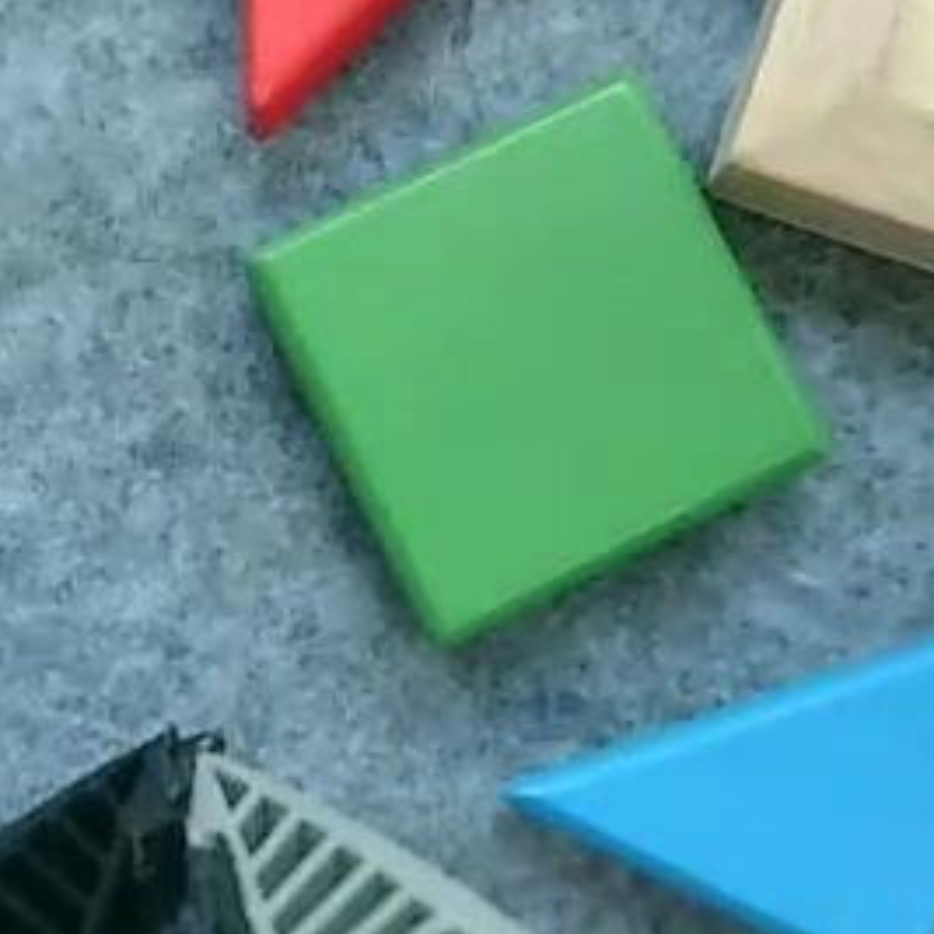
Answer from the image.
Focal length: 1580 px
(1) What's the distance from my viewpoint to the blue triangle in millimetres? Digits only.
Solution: 123
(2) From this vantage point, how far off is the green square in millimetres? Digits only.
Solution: 125
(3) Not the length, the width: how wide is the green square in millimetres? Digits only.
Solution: 35
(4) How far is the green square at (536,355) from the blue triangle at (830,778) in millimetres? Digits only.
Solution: 40
